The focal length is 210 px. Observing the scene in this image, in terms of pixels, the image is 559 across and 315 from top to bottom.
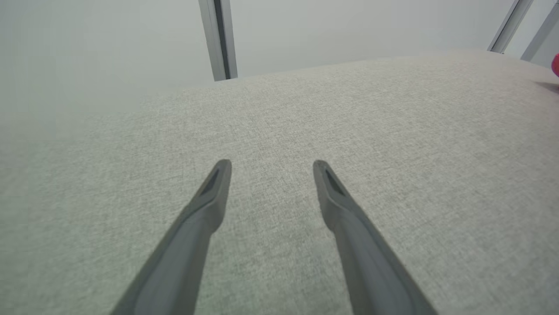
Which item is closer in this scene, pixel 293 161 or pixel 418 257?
pixel 418 257

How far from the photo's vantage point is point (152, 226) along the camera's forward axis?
11.9cm

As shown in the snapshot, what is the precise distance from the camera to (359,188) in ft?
0.45

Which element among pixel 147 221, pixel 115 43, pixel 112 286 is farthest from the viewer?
pixel 115 43

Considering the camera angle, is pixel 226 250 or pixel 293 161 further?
pixel 293 161

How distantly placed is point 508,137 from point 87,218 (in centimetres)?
31.9

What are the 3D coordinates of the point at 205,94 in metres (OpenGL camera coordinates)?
(-0.084, 0.062, -0.243)

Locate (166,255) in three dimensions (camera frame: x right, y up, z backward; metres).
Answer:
(-0.033, -0.031, -0.061)

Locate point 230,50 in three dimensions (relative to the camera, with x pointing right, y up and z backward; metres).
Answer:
(-0.121, 0.246, -0.531)

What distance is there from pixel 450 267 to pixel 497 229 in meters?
0.04

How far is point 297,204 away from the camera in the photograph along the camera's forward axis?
127mm

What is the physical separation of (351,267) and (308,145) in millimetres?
110

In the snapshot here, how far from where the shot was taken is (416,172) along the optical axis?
14.5 cm

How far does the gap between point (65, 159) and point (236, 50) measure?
0.45 m

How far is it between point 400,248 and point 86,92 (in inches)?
25.15

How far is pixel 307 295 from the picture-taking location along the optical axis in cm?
9.4

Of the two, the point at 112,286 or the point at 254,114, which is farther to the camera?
the point at 254,114

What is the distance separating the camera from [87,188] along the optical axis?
140 mm

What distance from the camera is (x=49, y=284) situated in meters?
0.10

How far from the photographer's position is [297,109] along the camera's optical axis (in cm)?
20.8

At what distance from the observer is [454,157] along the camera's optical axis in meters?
0.15

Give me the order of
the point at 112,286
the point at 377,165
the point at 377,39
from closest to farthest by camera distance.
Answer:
1. the point at 112,286
2. the point at 377,165
3. the point at 377,39

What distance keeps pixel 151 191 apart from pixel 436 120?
0.776 ft
